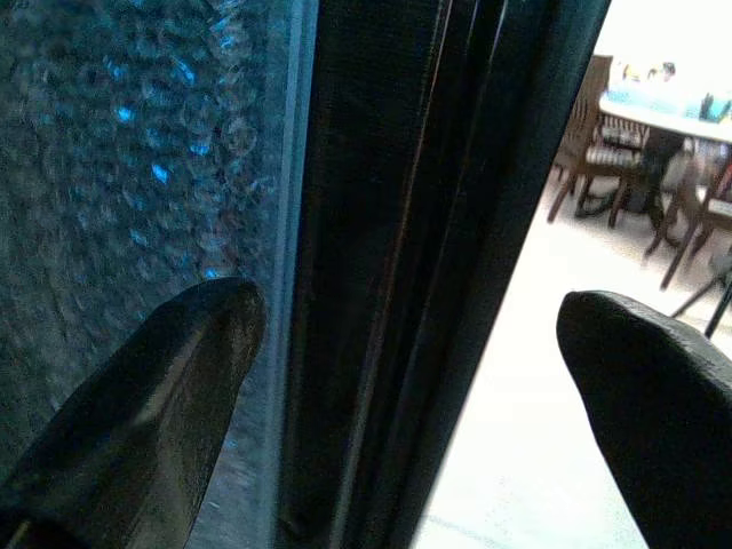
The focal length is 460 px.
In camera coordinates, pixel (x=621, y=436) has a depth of 0.083 meters.
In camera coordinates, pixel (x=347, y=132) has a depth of 0.113 meters.
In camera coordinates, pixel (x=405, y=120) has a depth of 0.111 meters.
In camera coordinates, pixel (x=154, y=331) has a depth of 0.072 meters.
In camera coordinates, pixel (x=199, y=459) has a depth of 0.071 meters.
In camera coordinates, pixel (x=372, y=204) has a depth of 0.122 meters.
